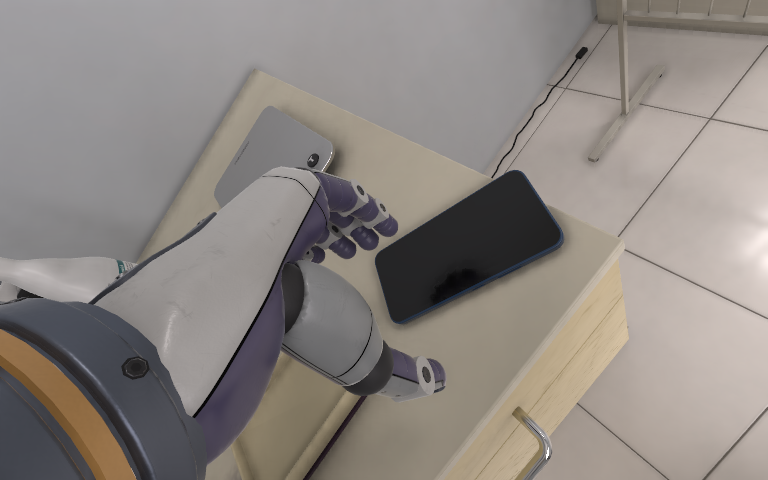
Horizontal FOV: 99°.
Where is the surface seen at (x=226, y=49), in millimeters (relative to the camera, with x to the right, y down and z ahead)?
(-285, -345, 602)

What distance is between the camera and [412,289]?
0.275 m

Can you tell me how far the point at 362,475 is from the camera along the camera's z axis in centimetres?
25.8

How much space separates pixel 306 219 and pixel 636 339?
3.471ft

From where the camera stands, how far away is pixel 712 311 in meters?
0.806

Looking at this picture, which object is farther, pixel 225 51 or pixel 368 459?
pixel 225 51

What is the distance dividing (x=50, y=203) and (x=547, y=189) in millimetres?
1258

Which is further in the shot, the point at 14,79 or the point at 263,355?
the point at 14,79

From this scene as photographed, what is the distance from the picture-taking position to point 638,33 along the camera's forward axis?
3.643 feet

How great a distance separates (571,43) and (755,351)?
42.74 inches

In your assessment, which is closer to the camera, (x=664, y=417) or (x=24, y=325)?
(x=24, y=325)

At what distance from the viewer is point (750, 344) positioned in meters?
0.754

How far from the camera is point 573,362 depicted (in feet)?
1.249

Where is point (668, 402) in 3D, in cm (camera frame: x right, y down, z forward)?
(68.7, 39.2, 80.1)

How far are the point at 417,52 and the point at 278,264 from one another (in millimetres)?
899

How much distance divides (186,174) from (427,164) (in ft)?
1.842

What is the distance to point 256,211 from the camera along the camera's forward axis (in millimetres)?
103

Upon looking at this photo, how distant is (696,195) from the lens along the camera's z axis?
89.1 centimetres

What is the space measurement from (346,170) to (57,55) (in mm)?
483

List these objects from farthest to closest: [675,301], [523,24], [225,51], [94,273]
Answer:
1. [523,24]
2. [675,301]
3. [225,51]
4. [94,273]

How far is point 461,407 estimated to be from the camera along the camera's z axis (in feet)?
0.760

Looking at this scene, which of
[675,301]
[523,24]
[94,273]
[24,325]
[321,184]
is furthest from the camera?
[523,24]

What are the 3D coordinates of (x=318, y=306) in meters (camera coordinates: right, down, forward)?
(-0.019, 0.019, 0.097)
